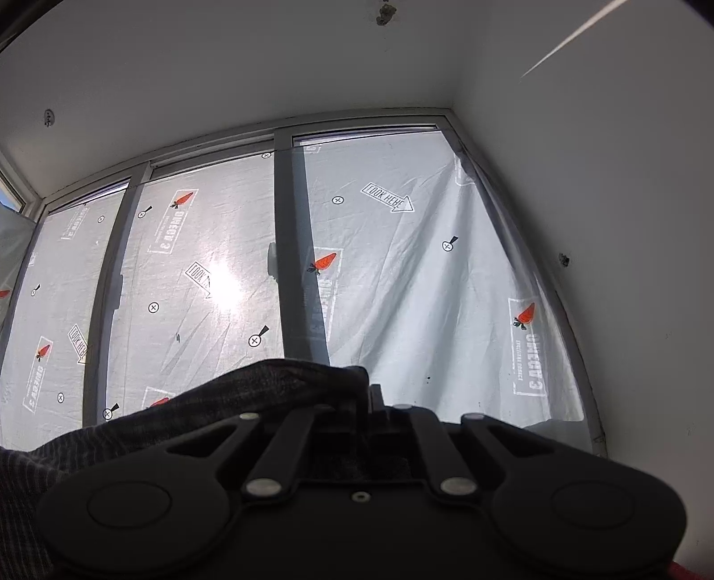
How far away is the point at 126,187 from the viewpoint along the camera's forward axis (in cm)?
88.1

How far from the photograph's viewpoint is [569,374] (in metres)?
0.61

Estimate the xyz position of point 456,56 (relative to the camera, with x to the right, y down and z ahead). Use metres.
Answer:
(0.310, -0.850, 0.843)

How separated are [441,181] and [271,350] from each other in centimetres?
64.6

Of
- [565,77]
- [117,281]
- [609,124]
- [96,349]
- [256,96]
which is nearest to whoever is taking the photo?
[609,124]

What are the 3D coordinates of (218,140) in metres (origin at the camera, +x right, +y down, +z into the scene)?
(-0.497, -0.577, 0.950)

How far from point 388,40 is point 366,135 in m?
0.34

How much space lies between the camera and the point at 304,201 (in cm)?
83.3

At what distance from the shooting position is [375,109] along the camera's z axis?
3.359 feet

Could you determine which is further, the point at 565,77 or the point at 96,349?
the point at 96,349

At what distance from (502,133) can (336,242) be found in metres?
0.58

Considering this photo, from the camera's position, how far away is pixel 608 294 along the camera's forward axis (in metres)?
0.55

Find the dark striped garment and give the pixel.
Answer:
(250, 388)

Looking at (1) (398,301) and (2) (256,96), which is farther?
(2) (256,96)

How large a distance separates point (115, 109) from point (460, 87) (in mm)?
1212

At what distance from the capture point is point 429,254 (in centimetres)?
76.4

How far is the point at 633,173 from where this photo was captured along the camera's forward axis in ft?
1.38

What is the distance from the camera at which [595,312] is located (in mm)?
599
